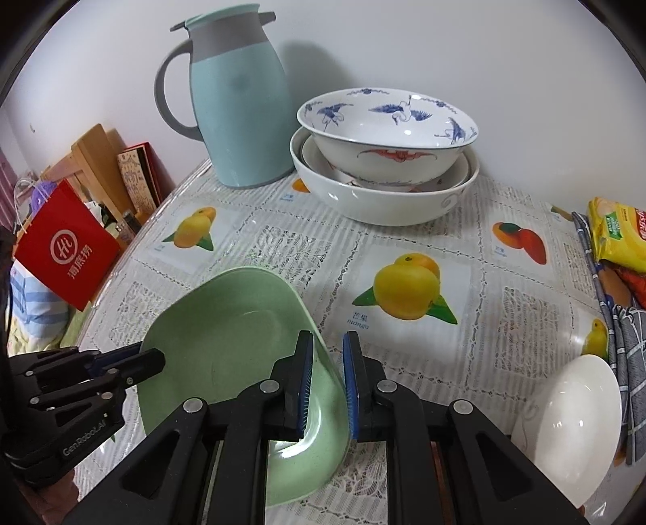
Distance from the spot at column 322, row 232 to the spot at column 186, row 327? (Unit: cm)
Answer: 15.2 centimeters
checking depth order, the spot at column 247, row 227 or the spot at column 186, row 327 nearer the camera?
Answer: the spot at column 186, row 327
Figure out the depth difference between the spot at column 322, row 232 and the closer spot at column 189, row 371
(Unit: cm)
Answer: 9.8 centimeters
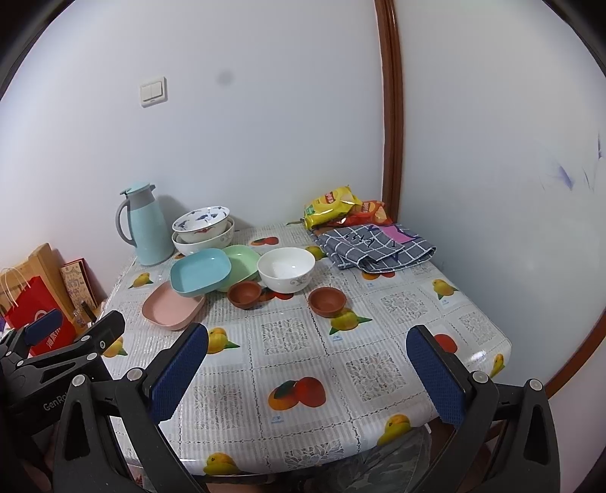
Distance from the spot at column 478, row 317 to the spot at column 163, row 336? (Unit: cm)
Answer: 63.8 centimeters
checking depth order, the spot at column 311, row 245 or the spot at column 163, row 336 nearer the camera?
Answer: the spot at column 163, row 336
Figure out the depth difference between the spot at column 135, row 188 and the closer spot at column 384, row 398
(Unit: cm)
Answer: 21.6 centimeters
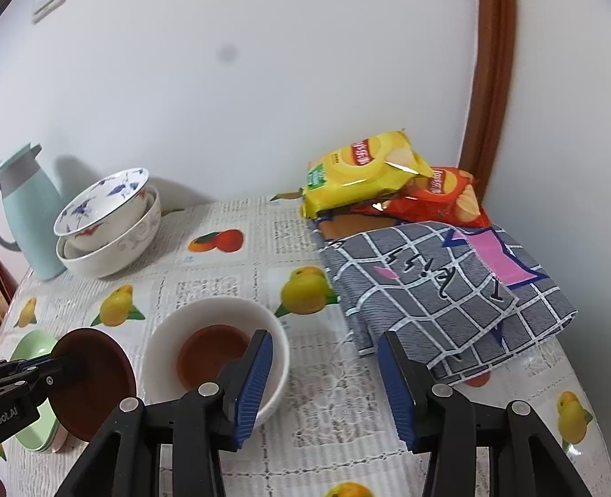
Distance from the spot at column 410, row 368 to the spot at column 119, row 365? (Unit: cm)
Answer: 15.8 centimeters
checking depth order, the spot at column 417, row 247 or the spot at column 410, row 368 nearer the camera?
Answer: the spot at column 410, row 368
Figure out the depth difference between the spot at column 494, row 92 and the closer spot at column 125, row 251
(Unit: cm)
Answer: 5.8 centimeters
